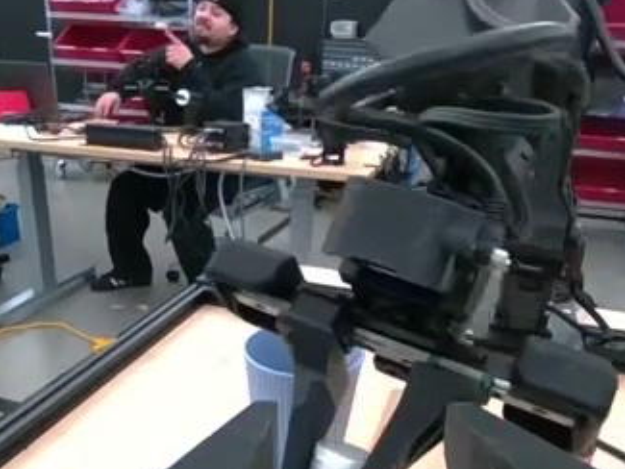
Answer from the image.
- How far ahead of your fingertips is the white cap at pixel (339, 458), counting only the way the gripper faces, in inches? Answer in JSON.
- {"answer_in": 5.1}
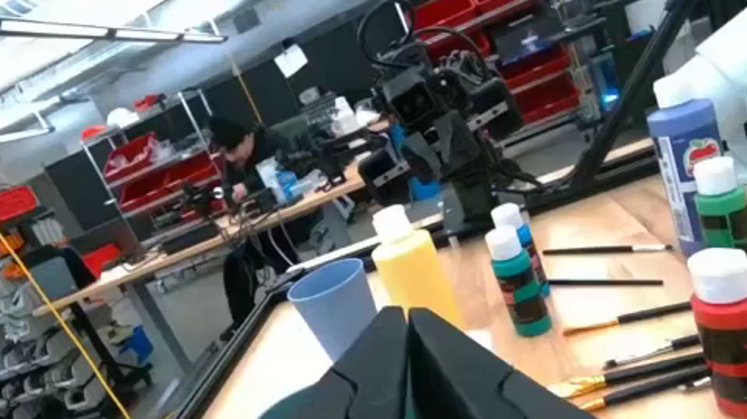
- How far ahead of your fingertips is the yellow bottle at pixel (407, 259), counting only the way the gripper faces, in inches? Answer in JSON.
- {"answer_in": 10.4}
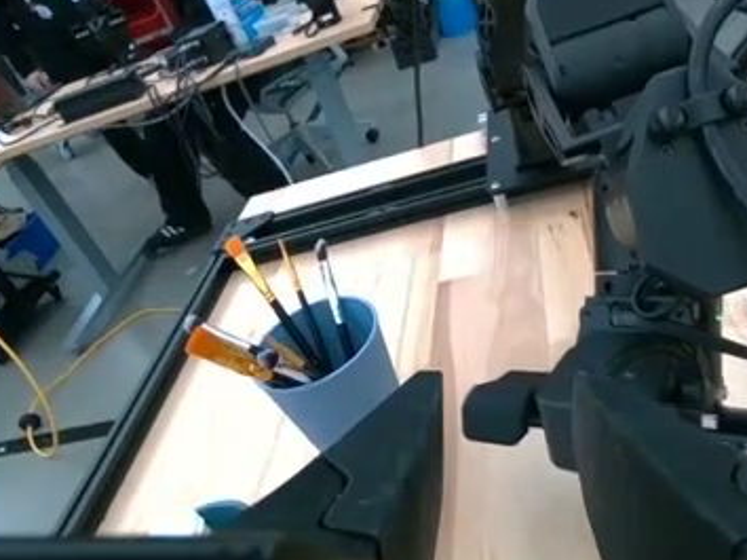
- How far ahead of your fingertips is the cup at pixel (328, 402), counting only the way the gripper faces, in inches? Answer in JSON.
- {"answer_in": 9.4}
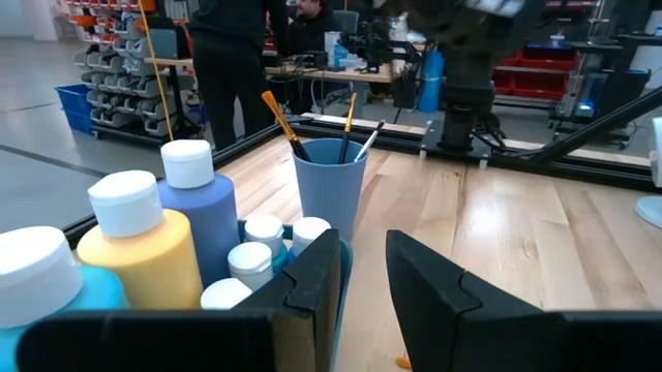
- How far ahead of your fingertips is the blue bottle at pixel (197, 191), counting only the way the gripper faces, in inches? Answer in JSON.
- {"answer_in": 3.6}
